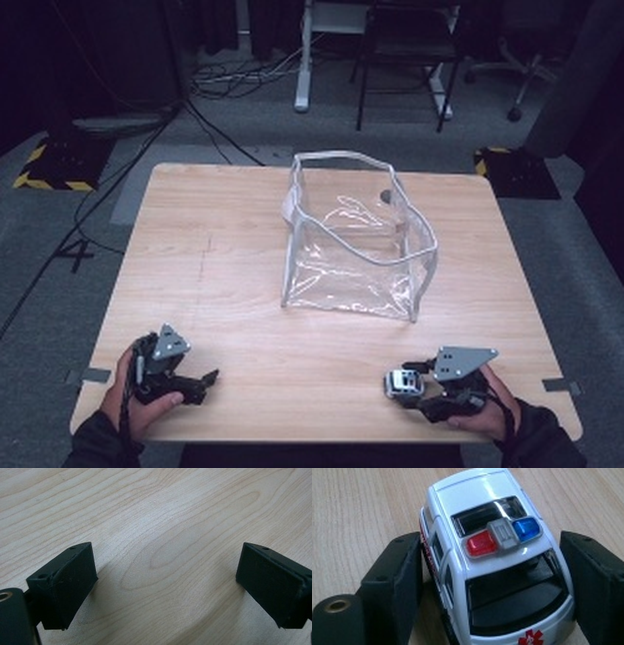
1. If I drew a straight line from pixel (455,569) to the white toy ambulance near (494,564), how long would it be? (Unit: centimeters)
approximately 1.2 cm
2. For the log: distance between pixel (603,499) and pixel (582,612)? (Unit: centimeters)
approximately 7.5 cm
3. Please report the distance between the lens and pixel (603,499). (Unit: centimeters)
approximately 12.9 cm
